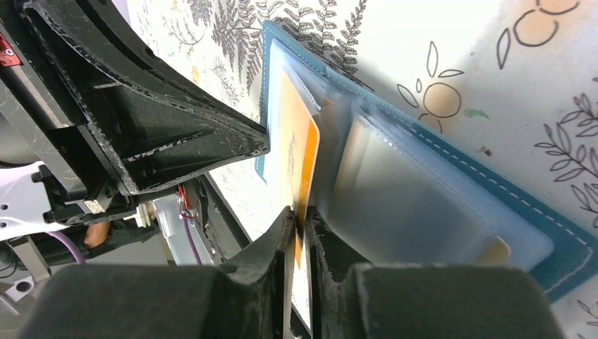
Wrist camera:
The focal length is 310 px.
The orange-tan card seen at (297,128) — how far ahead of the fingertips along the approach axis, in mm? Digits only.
16
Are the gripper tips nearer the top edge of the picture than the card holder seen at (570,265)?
Yes.
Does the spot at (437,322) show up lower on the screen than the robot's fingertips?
Yes.
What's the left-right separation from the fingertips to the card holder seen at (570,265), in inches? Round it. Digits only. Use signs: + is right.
3
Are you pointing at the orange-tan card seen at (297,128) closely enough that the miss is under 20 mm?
No.
